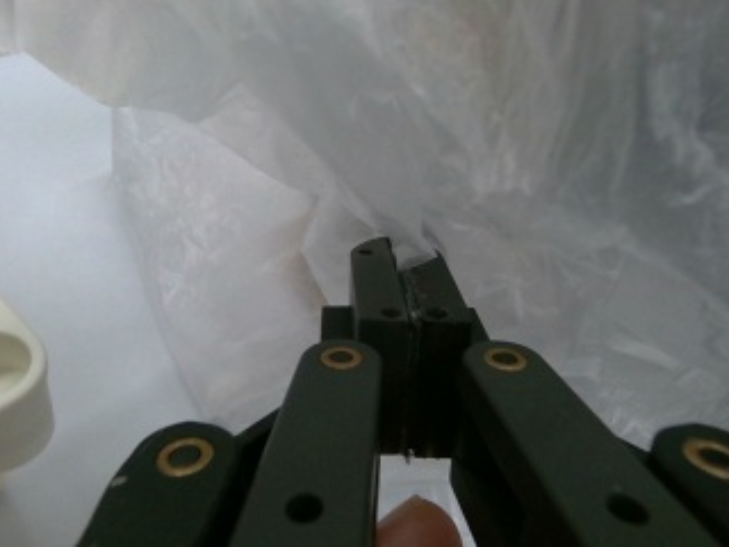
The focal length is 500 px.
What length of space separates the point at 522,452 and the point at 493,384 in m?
0.014

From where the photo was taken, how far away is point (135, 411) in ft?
0.566

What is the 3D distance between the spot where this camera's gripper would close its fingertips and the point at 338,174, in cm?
3.1

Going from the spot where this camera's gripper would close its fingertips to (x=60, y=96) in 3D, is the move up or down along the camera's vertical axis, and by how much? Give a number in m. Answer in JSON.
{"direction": "up", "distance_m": 0.111}

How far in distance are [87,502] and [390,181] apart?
0.437 feet

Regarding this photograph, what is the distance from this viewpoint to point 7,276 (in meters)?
0.195

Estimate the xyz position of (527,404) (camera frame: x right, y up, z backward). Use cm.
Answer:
(2.2, -1.7, -6.7)

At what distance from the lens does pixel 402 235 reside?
0.122 meters

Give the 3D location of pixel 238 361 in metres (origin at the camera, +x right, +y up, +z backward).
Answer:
(-0.048, -0.033, -0.187)

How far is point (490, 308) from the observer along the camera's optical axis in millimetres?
129

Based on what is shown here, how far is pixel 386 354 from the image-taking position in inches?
3.33

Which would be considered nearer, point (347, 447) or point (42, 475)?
point (347, 447)

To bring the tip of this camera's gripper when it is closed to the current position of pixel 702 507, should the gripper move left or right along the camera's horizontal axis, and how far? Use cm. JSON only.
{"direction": "right", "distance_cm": 3.1}

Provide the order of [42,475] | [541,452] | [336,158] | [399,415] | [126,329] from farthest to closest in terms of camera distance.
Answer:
[126,329] > [42,475] > [336,158] > [399,415] > [541,452]

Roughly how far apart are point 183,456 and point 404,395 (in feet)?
0.131

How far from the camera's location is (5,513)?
0.141 metres

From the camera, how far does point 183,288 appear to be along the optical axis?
20.7cm

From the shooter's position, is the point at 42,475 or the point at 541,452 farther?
the point at 42,475

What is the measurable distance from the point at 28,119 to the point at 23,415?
0.248 m

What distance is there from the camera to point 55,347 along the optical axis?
0.181m

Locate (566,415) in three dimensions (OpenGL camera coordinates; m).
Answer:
(0.026, -0.018, -0.064)

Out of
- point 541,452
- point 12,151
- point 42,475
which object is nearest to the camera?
point 541,452

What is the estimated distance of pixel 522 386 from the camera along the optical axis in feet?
0.232

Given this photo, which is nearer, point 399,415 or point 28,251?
point 399,415

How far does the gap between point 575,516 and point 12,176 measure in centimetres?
27.9

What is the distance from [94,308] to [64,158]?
0.108 metres

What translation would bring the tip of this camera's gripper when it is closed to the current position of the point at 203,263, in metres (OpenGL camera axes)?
(-0.073, 0.006, -0.095)
